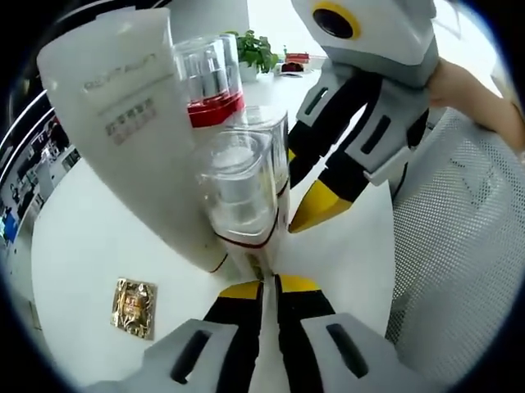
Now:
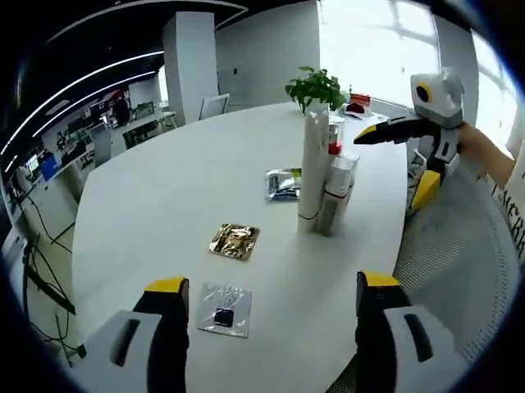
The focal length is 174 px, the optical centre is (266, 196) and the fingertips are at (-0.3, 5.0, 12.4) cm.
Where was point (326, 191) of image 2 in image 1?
[217, 233]
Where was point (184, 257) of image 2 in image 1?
[91, 342]
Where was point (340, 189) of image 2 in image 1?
[246, 227]
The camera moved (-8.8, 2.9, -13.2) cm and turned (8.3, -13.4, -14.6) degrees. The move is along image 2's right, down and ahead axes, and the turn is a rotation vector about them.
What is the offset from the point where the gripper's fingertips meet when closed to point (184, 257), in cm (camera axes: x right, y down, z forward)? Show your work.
Match in image 1: (91, 342)
Lens distortion: too large to triangulate
Estimated depth ~ 23.0 cm
Right of the camera ~ -12.3 cm
Down from the camera ~ 9.3 cm
Offset = (right, down, depth) - fingertips = (-12.3, 9.3, 23.0) - (-0.3, 5.0, 12.4) = (-12.0, 4.3, 10.6) cm
Would the fingertips close on that exact spot? no
